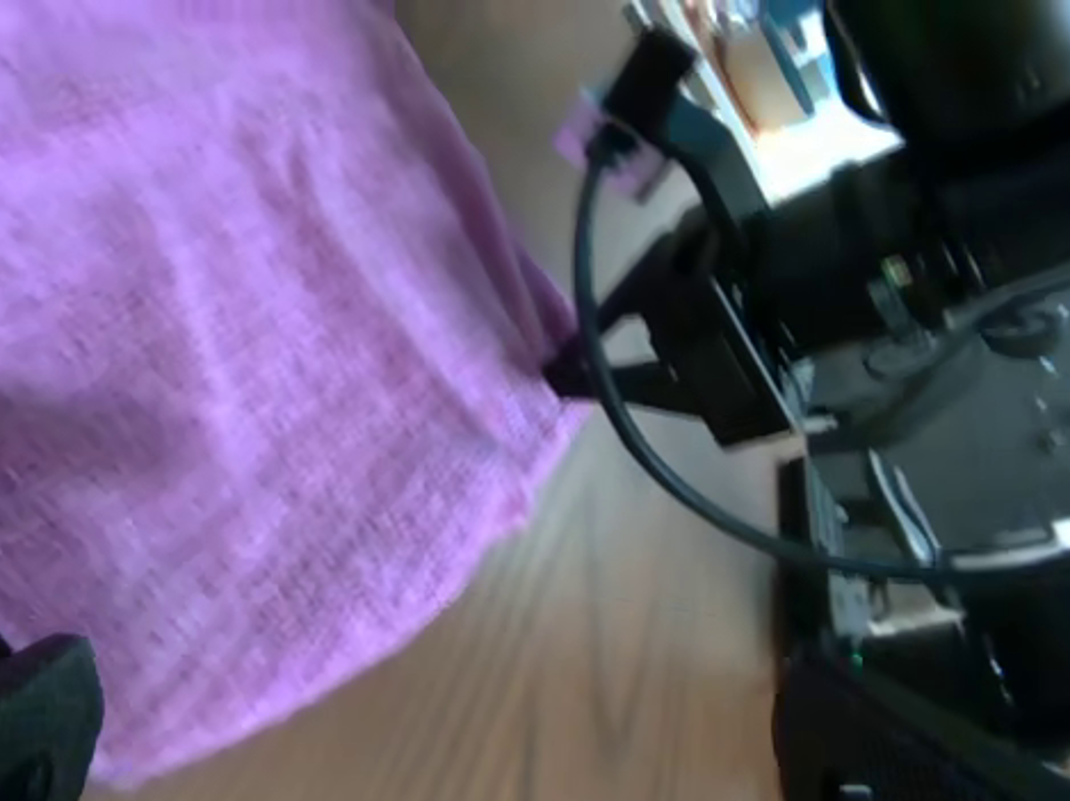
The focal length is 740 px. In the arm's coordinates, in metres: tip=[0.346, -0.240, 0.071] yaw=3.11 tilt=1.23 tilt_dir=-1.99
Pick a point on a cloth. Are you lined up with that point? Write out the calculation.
Cloth: pixel (117, 277)
Where the gripper would land if it went straight down: (133, 744)
Gap right in the image ≈ -0.029 m
Gap up in the image ≈ 0.099 m
Image right, in the arm's axes = (cos(yaw), sin(yaw)) = (cos(3.11), sin(3.11)) = (-1.000, 0.032)
Image up, in the arm's axes = (-sin(yaw), cos(yaw)) = (-0.032, -1.000)
Move = gap right × image right + gap up × image up = -0.029 × (-1.000, 0.032) + 0.099 × (-0.032, -1.000) = (0.026, -0.100) m
Goal = tip + move = (0.346, -0.240) + (0.026, -0.100) = (0.372, -0.340) m
Length of the move = √(0.026² + (-0.100)²) = 0.103 m
Lined up (within 0.02 m)? 0.103 ≥ 0.02, so no
